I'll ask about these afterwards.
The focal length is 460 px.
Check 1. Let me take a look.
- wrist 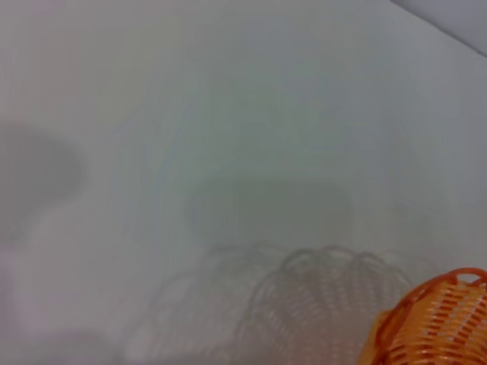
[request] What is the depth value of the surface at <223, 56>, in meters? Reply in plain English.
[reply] The z-distance from the camera to the surface at <223, 56> is 0.269m.
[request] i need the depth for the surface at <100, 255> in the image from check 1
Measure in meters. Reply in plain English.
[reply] The camera sees the surface at <100, 255> in the image from check 1 at a depth of 0.194m.
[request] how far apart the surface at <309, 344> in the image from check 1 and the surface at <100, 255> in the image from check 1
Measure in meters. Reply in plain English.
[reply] The distance of the surface at <309, 344> in the image from check 1 from the surface at <100, 255> in the image from check 1 is about 0.122m.
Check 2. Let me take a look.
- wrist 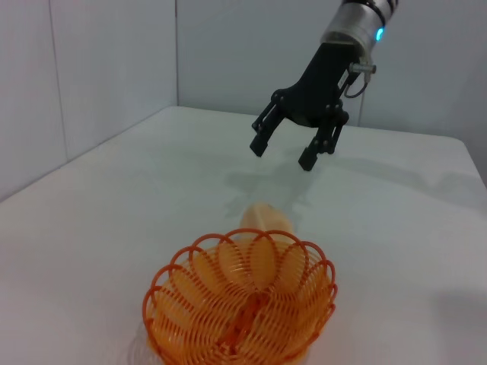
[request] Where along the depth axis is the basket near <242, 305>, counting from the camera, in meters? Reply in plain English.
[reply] As far as I can tell, the basket near <242, 305> is 0.382m from the camera.
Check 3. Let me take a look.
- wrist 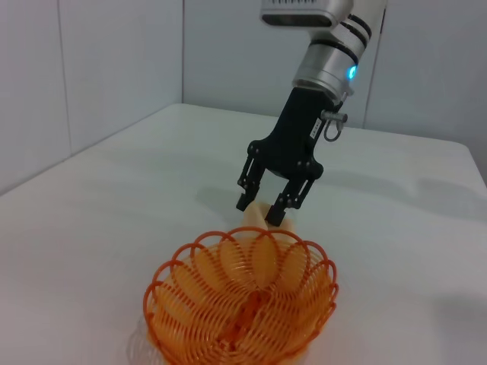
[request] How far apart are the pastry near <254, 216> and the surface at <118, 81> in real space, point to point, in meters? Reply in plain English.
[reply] The vector from the pastry near <254, 216> to the surface at <118, 81> has a length of 0.371m.
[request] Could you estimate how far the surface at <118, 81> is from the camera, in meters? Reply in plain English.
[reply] Looking through the camera, the surface at <118, 81> is about 0.725m away.
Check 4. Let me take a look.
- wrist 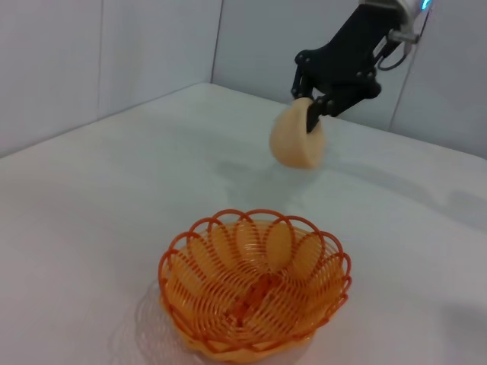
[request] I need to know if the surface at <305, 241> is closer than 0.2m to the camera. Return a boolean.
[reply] false
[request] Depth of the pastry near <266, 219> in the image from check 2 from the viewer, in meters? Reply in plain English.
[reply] The range from the camera to the pastry near <266, 219> in the image from check 2 is 0.489m.
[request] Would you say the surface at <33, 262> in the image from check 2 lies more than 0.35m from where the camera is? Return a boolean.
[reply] true
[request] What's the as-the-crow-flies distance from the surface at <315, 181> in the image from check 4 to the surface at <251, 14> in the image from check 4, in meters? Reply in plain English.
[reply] The real-world distance between the surface at <315, 181> in the image from check 4 and the surface at <251, 14> in the image from check 4 is approximately 0.417m.
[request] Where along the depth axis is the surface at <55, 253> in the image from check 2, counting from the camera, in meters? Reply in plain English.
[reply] The image puts the surface at <55, 253> in the image from check 2 at a depth of 0.460m.
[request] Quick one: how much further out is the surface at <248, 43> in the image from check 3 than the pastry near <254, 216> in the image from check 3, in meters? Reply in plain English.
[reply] The surface at <248, 43> in the image from check 3 is more remote from the camera than the pastry near <254, 216> in the image from check 3 by 0.399m.
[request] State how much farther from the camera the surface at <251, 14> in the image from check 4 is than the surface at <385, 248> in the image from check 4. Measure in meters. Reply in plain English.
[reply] With the surface at <385, 248> in the image from check 4 set to zero depth, the surface at <251, 14> in the image from check 4 sits at 0.378m.
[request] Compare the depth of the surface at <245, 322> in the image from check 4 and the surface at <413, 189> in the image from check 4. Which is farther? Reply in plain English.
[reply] Given the surface at <245, 322> in the image from check 4 and the surface at <413, 189> in the image from check 4, the farther one from the lens is the surface at <413, 189> in the image from check 4.
